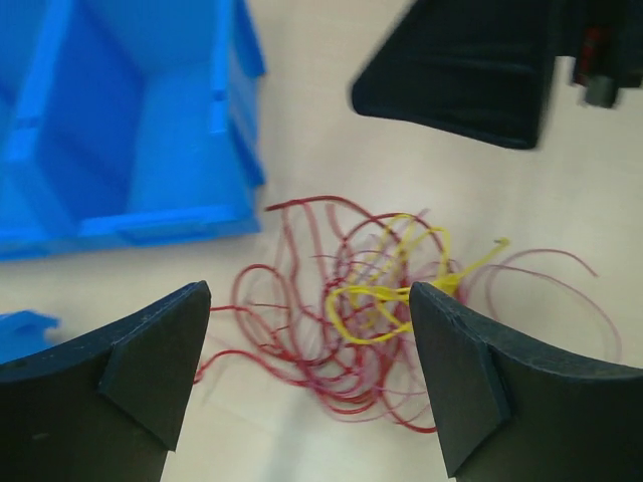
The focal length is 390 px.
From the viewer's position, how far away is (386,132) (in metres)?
0.37

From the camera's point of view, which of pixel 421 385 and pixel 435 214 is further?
pixel 435 214

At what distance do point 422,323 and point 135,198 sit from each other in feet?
1.08

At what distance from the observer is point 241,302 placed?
329 mm

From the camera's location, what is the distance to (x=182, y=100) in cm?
41.5

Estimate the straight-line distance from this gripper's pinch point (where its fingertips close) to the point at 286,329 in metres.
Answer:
0.18

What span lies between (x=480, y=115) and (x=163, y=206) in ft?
1.02

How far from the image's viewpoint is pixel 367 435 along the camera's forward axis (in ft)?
0.92

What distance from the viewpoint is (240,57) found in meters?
0.34

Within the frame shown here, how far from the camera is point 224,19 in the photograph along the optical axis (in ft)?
0.98

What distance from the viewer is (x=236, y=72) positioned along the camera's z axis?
0.33 metres

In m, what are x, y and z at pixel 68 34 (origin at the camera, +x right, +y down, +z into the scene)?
(-0.211, -0.175, 0.321)

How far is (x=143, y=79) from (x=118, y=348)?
1.394 feet

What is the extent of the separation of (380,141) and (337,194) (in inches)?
2.70

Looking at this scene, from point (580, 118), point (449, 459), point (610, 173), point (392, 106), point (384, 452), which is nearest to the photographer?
point (449, 459)

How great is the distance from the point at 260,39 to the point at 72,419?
1.491ft

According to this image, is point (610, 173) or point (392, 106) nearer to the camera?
point (392, 106)

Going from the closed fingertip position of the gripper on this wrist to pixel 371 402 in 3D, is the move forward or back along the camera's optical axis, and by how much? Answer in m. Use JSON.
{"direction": "forward", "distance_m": 0.138}

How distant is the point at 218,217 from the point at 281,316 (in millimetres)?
94

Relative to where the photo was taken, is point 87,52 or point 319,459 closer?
point 319,459

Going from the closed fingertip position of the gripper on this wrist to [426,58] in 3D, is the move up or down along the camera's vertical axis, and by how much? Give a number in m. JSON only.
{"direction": "up", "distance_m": 0.085}

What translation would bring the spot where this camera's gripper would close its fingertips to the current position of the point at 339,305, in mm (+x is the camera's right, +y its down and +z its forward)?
(18, 31, 163)

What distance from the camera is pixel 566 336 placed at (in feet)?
0.95

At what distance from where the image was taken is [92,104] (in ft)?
1.12

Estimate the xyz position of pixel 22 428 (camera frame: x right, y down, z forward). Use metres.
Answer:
(-0.046, 0.028, 0.059)

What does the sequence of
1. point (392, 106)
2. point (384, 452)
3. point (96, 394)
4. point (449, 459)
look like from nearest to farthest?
point (96, 394), point (449, 459), point (392, 106), point (384, 452)

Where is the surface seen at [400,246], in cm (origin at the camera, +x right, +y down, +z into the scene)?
(6.4, 0.0, 33.0)
